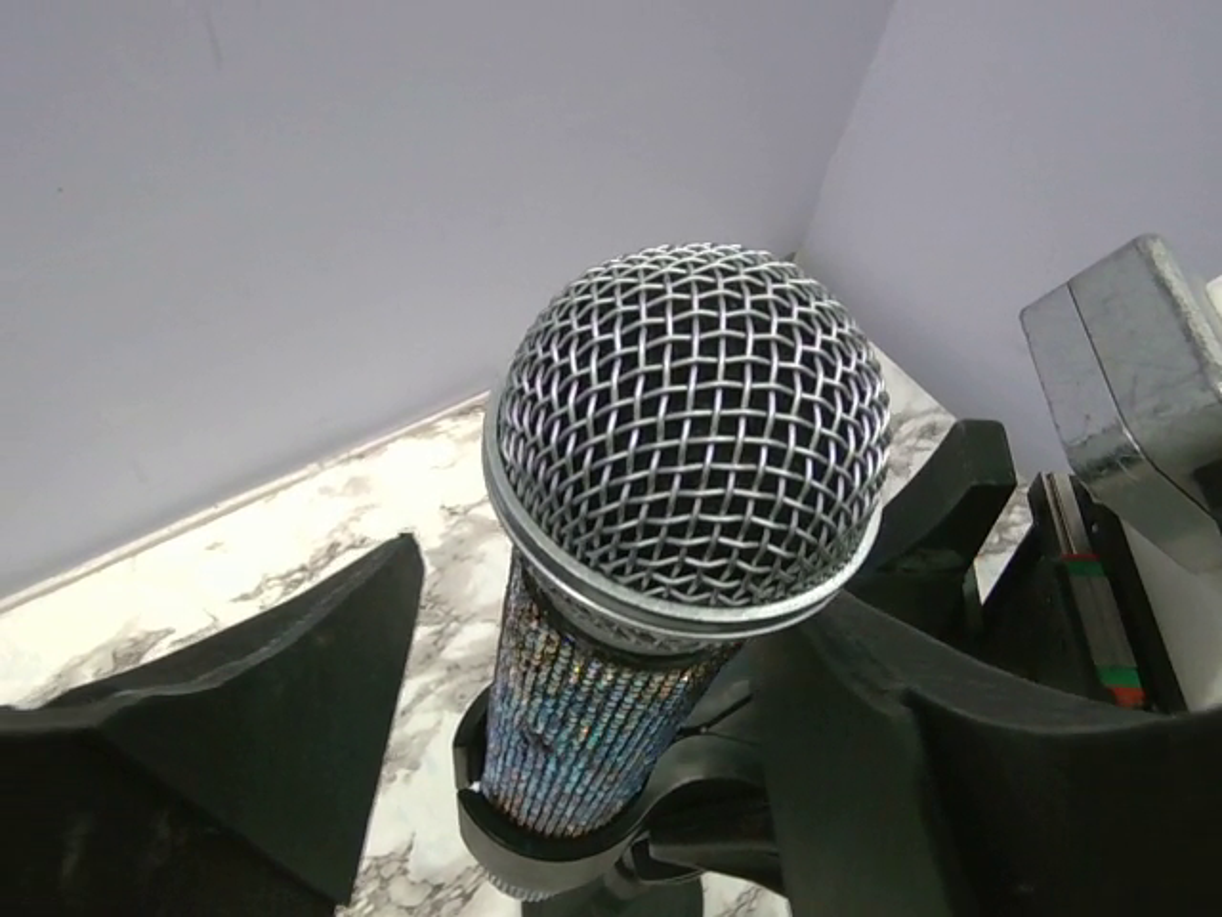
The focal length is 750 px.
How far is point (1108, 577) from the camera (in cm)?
14.7
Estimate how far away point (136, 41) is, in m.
0.337
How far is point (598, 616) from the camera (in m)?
0.090
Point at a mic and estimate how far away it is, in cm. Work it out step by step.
Position in the image: (690, 415)
Endpoints: (510, 539), (871, 545)
Apparent size = √((871 - 510)² + (545 - 539)²) = 361 px
Actual size ≈ 4.4 cm
Distance from the camera = focal length · actual size / apparent size = 750 · 4.4 / 361 = 9.1 cm
